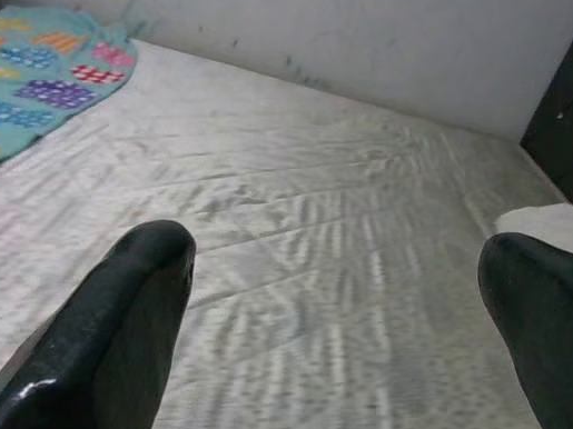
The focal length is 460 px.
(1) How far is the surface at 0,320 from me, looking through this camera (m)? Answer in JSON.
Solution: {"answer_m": 0.515}
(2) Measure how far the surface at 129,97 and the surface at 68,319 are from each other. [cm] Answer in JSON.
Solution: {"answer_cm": 113.9}
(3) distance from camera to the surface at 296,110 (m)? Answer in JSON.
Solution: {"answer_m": 1.303}
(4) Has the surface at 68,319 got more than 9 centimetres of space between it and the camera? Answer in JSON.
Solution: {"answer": false}
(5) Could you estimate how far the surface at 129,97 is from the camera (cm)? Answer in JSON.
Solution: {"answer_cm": 110.9}
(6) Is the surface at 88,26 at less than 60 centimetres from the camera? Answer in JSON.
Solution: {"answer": false}
